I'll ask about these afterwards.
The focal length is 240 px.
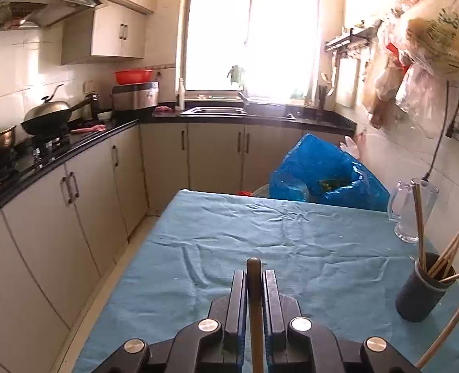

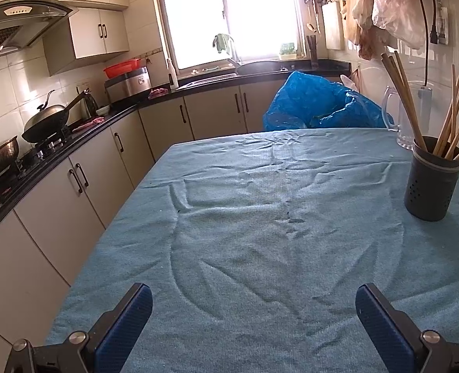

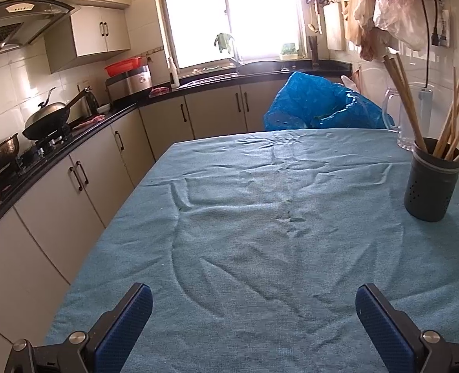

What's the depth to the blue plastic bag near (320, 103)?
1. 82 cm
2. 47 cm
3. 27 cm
1
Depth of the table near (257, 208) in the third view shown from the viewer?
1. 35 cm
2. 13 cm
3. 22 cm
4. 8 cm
1
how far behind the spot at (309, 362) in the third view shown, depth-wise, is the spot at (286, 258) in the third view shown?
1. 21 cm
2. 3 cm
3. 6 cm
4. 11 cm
4
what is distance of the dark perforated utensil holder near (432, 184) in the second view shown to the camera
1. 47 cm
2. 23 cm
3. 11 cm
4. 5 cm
2
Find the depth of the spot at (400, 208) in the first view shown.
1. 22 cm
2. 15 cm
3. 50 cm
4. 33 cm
3
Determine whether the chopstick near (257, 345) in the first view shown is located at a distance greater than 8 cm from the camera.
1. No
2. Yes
2
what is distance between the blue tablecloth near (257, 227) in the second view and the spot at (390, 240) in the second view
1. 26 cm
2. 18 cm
2
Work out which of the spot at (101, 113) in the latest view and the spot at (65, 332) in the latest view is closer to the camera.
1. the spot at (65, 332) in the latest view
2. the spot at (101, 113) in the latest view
1
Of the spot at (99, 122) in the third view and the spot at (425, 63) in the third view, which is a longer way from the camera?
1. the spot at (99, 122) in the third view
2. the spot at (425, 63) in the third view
1
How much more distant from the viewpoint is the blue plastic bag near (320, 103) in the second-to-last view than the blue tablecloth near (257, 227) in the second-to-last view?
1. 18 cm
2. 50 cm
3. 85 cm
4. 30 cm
2
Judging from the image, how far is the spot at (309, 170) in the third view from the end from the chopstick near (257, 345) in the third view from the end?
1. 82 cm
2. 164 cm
1
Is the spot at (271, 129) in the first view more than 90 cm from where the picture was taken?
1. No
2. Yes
2
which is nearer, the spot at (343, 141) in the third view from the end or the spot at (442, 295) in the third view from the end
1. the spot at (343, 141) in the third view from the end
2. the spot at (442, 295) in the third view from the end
2
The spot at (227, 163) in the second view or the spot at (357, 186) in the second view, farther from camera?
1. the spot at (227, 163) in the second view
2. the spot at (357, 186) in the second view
1
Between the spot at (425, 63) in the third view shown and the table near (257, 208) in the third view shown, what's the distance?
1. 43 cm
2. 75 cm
2
